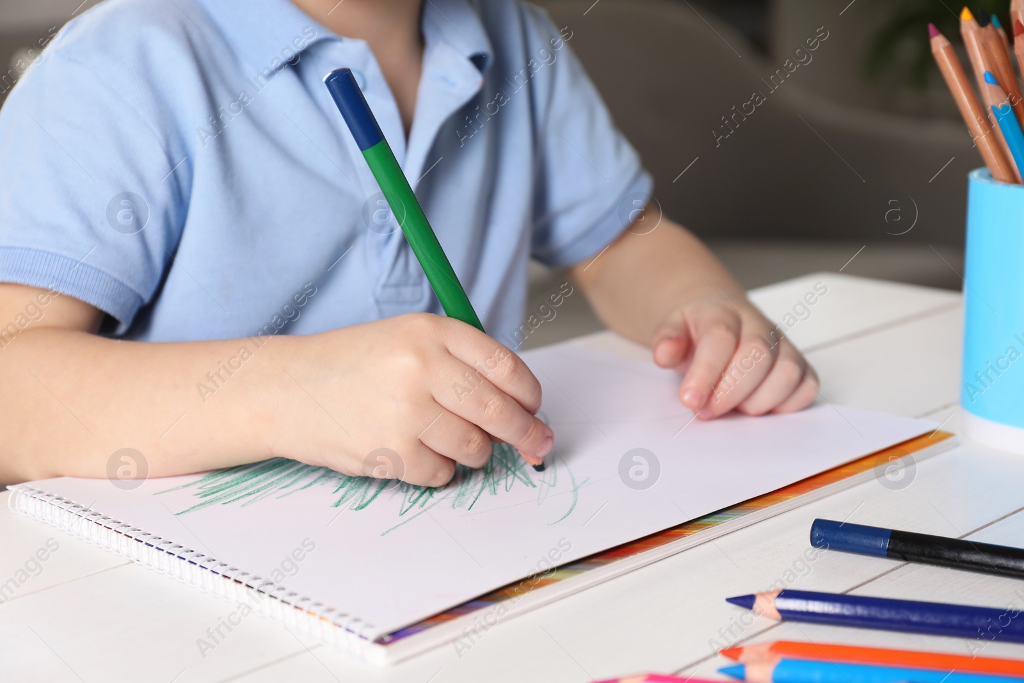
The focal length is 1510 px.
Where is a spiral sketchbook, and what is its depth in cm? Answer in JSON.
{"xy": [468, 522], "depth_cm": 55.8}
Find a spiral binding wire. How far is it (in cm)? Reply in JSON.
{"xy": [198, 570], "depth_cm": 52.1}
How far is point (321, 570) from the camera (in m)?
0.518
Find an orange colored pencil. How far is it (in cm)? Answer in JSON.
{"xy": [974, 45], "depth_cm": 61.2}
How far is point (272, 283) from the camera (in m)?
0.753
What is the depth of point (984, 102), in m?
0.622
